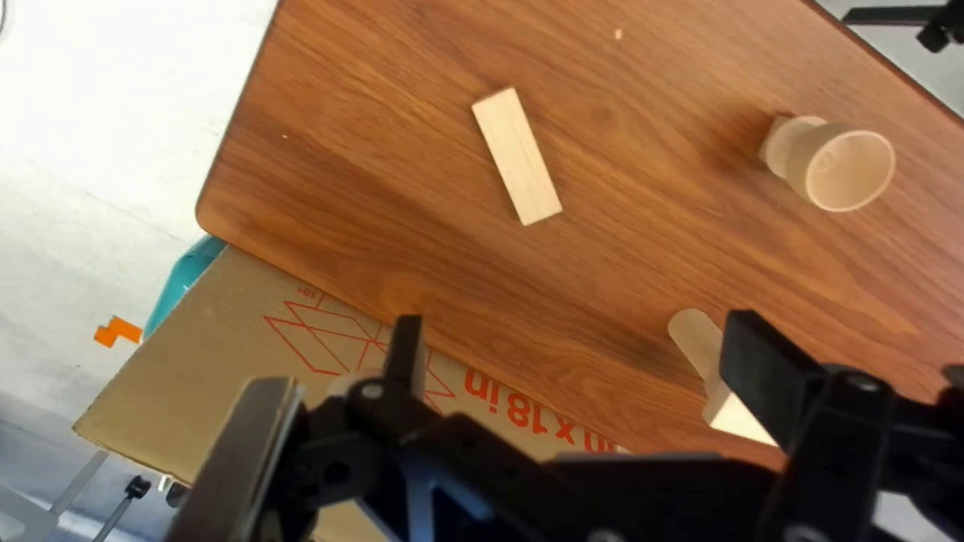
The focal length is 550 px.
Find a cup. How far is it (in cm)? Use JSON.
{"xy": [834, 160], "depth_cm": 30.8}
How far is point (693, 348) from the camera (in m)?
0.401
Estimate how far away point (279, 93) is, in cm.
36.6
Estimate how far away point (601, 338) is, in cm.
44.0
